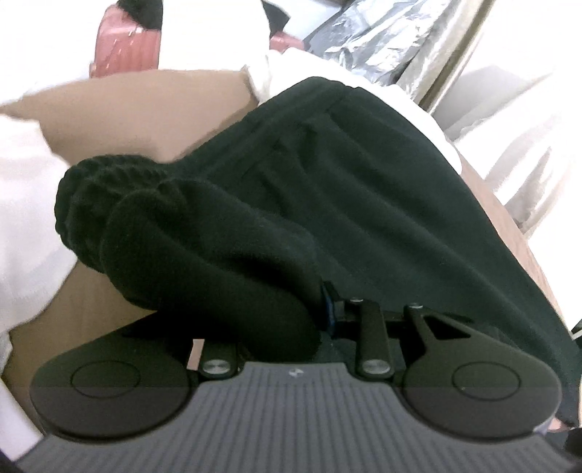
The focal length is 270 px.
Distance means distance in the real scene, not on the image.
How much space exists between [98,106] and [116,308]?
0.857ft

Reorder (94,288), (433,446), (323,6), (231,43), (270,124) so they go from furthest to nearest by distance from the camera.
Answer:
(323,6) > (231,43) > (270,124) > (94,288) > (433,446)

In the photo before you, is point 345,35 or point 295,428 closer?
point 295,428

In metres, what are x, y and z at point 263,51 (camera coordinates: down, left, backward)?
(-0.345, 0.058, -0.416)

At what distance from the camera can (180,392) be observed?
51 mm

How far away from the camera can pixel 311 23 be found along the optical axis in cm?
69.8

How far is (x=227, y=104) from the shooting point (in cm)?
35.1

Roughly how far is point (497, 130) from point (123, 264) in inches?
38.94

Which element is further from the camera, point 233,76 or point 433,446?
point 233,76

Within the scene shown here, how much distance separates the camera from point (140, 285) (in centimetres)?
7.4

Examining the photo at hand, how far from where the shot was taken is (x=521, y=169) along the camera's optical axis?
1.994 feet

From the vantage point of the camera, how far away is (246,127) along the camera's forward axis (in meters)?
0.252

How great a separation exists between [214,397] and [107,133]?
0.305 m

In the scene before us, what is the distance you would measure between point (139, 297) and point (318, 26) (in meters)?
0.976

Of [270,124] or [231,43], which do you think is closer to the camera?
[270,124]

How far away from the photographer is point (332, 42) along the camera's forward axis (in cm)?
71.6

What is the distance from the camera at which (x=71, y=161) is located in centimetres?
19.9

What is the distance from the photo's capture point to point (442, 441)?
0.037 meters

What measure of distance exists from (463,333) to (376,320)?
3.2 cm

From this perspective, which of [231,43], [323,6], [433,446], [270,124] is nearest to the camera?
[433,446]

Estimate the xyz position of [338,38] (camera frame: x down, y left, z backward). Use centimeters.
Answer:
(-65.6, -14.2, -70.8)

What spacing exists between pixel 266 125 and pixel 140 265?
0.221m

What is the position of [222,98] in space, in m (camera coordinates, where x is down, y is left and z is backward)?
(-0.207, 0.107, -0.356)
